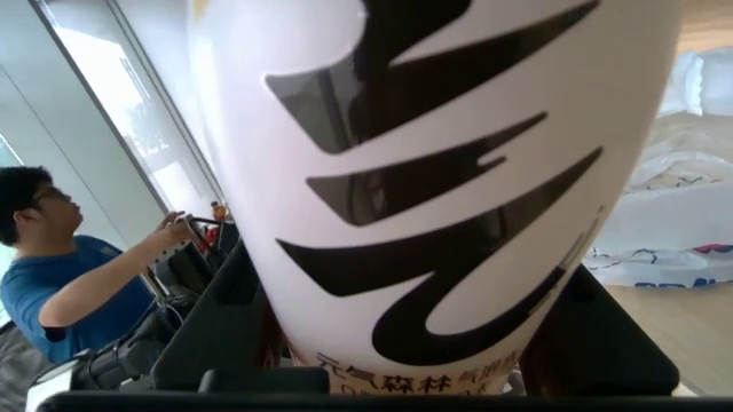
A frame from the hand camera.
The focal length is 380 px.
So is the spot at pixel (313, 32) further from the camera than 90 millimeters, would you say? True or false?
False
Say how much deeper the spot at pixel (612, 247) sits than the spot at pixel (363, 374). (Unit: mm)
223 millimeters
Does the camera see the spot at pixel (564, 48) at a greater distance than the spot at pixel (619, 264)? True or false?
False
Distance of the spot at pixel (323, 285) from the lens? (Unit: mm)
62 millimeters
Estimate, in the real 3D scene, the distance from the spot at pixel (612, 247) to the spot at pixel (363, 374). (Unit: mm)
297 millimeters
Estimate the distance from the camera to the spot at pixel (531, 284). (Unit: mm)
63 millimeters
